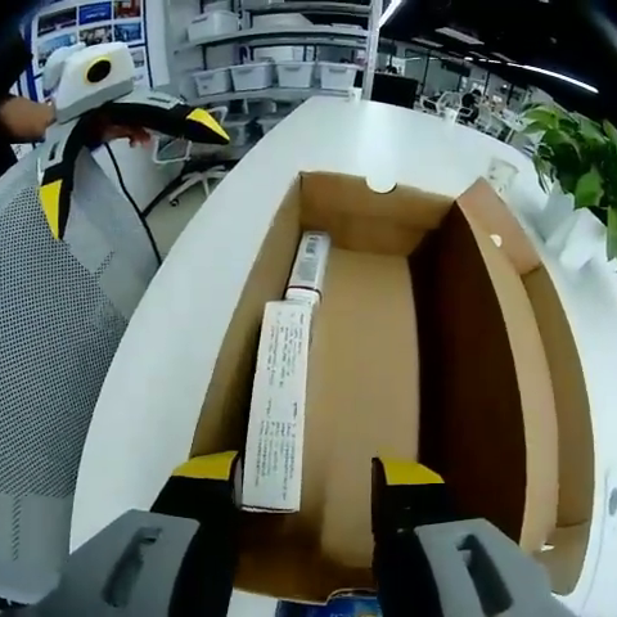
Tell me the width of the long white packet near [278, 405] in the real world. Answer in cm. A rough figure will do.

3cm

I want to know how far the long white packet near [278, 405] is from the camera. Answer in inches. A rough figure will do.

5in

